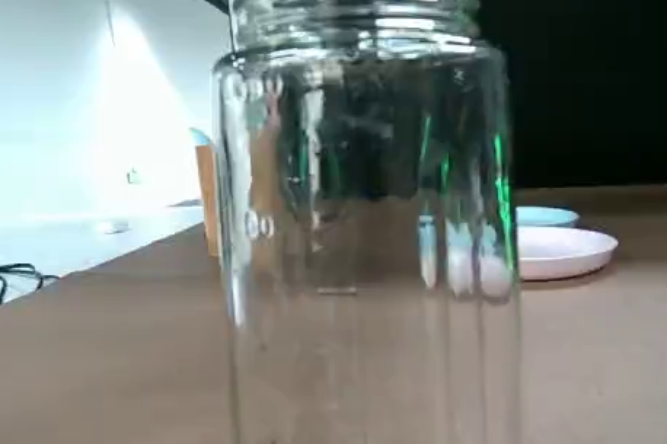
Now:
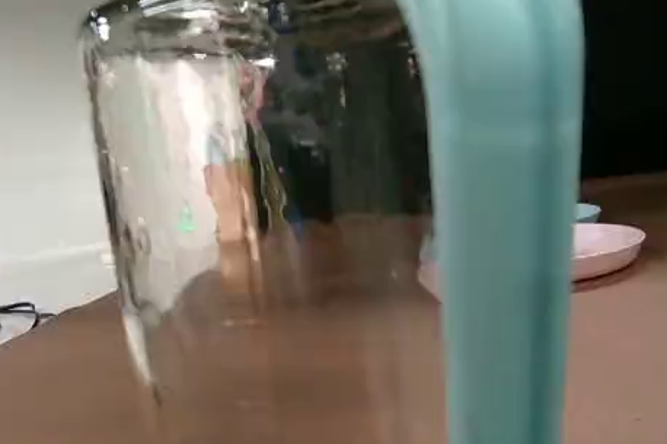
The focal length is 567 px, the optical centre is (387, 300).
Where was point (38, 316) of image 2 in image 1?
[41, 277]
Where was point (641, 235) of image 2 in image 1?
[614, 241]
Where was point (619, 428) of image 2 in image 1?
[587, 397]
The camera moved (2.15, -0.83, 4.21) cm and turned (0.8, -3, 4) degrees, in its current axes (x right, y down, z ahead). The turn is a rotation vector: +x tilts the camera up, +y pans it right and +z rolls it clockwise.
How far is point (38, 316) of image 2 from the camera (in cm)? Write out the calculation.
Same point in image 1: (41, 277)
Lens distortion: small
Corrected for the turn = (41, 277) rotated by (-0.8, 3, -4) degrees = (80, 308)
Shift in x = 80 - 38 = 42 px
Pixels from centre = 80 - 387 = -307 px
Depth = (focal length * move right - pixels from centre * move ahead) / shift = (567 * 2.15 - (-307) * 4.21) / 42 = (1219.05 - (-1292.47)) / 42 = 2511.52 / 42 = 59.8 cm
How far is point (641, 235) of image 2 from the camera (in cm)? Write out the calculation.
Same point in image 1: (614, 241)
Lens distortion: small
Corrected for the turn = (614, 241) rotated by (-0.8, 3, -4) degrees = (644, 231)
Shift in y = 231 - 235 = -4 px, too small to triangulate
Depth by eye ~ 48.9 cm
